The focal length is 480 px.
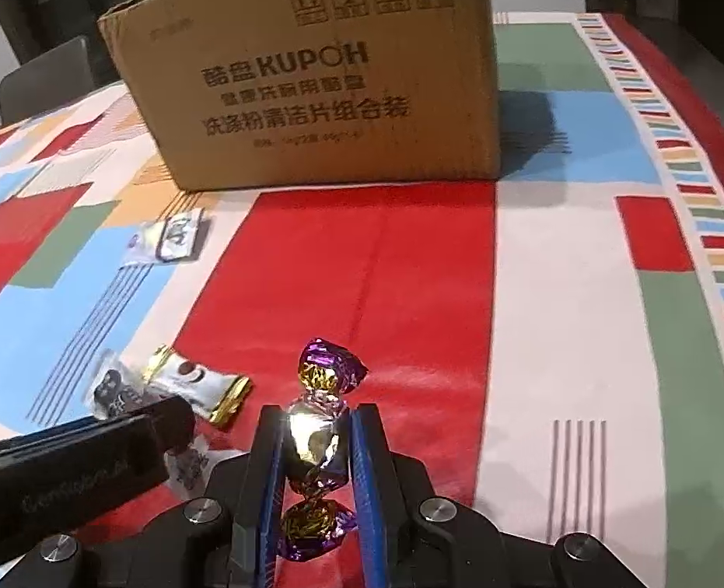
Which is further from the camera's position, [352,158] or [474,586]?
[352,158]

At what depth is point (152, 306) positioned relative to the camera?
263mm

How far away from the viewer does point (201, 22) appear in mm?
231

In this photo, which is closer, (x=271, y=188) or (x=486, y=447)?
(x=486, y=447)

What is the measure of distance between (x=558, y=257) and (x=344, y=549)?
0.166 meters

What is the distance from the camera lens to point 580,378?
17.8 cm

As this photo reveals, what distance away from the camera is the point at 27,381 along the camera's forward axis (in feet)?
0.787

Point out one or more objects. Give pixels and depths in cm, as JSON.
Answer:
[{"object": "open cardboard box", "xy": [334, 81], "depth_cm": 24.7}, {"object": "gold-ended packet", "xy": [198, 380], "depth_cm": 20.4}, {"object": "dark bar", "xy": [114, 392], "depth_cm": 20.1}]

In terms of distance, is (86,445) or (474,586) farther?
(86,445)

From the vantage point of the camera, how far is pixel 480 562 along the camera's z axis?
63mm

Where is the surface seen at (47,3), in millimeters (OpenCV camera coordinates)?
(-1301, -1243, 1425)

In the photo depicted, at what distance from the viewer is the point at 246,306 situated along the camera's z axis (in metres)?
0.246

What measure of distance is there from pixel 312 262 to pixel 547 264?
12.4cm

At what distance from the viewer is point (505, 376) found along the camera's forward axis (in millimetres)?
187

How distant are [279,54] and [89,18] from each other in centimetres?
189.8

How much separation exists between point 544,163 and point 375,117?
111 millimetres

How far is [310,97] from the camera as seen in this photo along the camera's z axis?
0.258 meters

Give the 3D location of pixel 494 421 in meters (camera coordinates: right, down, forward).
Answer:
(0.051, 0.048, 0.175)
